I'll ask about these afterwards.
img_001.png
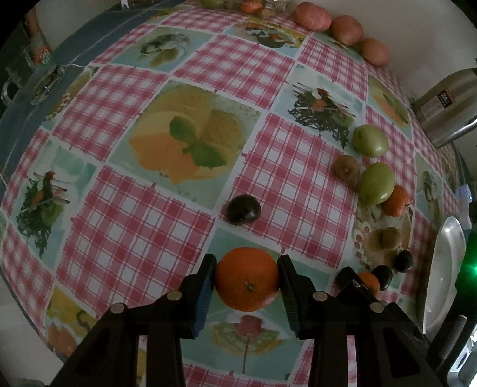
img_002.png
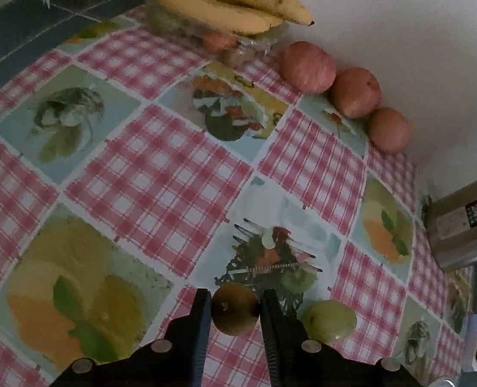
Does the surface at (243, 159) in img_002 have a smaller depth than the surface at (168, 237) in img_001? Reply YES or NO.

NO

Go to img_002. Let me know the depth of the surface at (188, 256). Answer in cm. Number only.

19.8

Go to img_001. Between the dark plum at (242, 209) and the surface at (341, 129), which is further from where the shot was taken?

surface at (341, 129)

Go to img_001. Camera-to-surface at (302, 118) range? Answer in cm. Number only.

20.0

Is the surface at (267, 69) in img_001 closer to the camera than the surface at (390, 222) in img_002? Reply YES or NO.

YES

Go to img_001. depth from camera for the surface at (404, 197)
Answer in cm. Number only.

16.1

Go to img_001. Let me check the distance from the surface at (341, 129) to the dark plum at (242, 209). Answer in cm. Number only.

16.7

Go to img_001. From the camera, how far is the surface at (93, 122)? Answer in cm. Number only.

16.5

